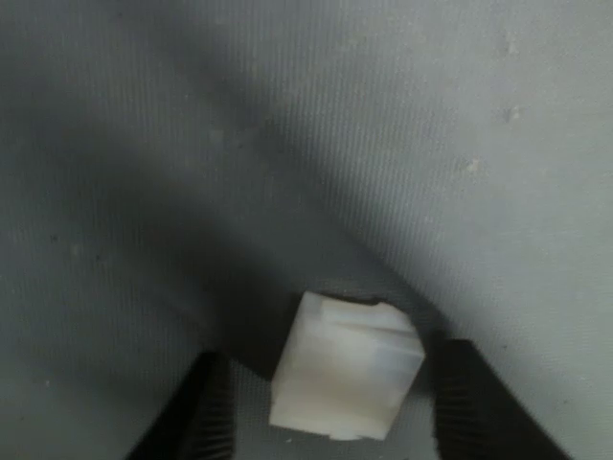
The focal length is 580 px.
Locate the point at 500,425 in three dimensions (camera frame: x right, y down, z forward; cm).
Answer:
(3.2, 3.2, 9.8)

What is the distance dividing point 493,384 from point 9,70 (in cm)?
9.3

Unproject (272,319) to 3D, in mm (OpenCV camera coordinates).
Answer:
(-7, 18, 116)

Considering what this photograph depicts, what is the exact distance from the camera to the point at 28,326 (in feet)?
0.362

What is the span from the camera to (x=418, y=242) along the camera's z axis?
0.360ft

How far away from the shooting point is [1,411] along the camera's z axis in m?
0.117

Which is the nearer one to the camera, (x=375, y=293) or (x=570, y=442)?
(x=570, y=442)

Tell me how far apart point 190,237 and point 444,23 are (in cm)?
5.7

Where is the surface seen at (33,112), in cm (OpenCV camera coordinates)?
(-4.5, -1.9, 9.5)

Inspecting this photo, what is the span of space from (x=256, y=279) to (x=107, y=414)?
4.4cm

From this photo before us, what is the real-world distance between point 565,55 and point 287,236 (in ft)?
0.185

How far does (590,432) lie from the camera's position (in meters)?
0.132

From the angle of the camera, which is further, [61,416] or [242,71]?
[61,416]

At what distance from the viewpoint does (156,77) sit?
0.313 feet

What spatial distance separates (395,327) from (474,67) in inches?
1.89

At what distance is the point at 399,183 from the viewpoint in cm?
10.5

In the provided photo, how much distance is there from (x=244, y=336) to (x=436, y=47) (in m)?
0.065

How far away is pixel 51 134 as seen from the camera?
9.7 cm

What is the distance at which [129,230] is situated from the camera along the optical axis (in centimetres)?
10.6

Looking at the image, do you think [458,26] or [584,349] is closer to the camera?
[458,26]

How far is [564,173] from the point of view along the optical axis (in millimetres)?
105
